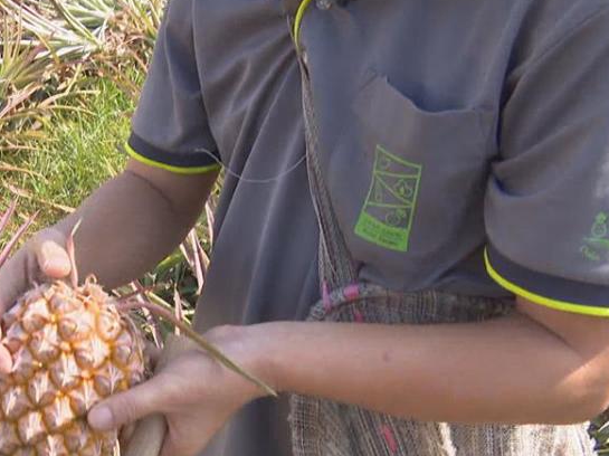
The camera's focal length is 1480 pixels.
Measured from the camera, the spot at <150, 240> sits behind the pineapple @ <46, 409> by 22.3 cm.
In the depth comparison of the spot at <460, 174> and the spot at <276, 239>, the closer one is the spot at <460, 174>.
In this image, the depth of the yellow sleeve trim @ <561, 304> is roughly 99.1 cm.
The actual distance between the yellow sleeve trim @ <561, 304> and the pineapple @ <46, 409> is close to 37.3 cm.
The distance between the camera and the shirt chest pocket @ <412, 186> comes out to 103.1 cm.
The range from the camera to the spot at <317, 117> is 107.6 cm.
